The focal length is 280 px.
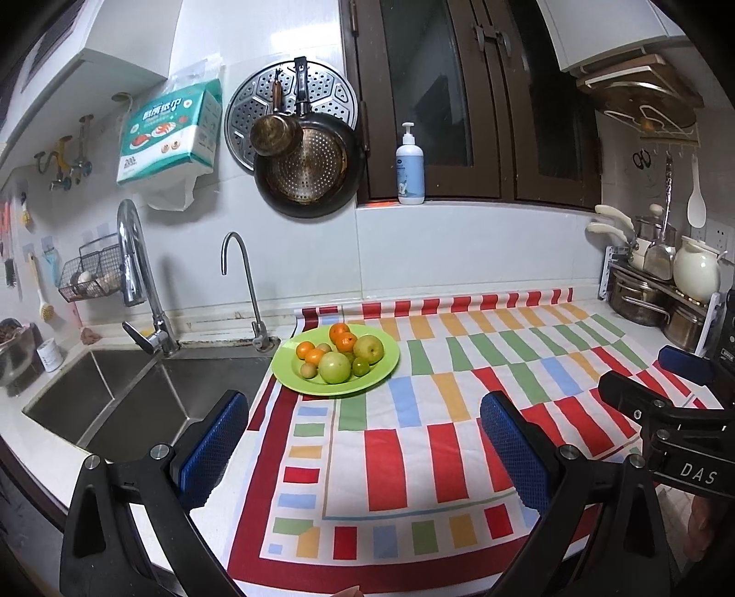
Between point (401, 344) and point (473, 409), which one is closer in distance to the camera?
point (473, 409)

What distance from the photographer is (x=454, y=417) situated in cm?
34.7

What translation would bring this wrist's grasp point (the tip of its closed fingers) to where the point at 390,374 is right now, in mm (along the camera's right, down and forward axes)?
(43, 68, 319)

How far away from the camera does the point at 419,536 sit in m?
0.201

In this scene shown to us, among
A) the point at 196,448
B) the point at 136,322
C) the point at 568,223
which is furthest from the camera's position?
the point at 136,322

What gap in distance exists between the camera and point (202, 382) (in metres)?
0.485

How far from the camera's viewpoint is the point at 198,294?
64.0cm

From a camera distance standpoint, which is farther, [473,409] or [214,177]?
[214,177]

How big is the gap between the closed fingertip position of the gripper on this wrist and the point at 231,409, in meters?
0.062

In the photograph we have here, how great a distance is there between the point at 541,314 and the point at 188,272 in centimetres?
88.9

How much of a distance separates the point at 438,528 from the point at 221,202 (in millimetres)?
698

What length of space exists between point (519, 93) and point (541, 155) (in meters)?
0.186

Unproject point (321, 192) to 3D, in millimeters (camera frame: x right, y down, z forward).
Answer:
(-85, -236, 518)

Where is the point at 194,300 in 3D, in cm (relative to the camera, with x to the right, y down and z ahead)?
(-44.7, -3.1, 64.5)

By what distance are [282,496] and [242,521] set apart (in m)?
0.057

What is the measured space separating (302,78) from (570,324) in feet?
2.662

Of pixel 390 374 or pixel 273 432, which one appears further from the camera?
pixel 390 374

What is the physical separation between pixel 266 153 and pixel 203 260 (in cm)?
31.7

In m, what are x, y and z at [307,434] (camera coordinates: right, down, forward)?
(-0.075, 0.160, 0.339)

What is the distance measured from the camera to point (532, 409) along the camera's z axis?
0.331m

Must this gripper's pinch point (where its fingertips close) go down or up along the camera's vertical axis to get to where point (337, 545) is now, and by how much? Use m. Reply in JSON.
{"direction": "down", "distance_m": 0.185}

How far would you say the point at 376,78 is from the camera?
502mm

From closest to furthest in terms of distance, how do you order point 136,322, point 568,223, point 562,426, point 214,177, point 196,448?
point 196,448 → point 562,426 → point 214,177 → point 568,223 → point 136,322

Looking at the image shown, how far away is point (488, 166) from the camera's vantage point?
593mm

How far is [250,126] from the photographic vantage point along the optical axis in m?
0.477

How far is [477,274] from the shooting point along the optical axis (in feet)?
2.090

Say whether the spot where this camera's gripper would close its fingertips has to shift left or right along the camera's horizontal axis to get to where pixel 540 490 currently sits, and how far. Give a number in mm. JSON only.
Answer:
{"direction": "right", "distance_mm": 51}
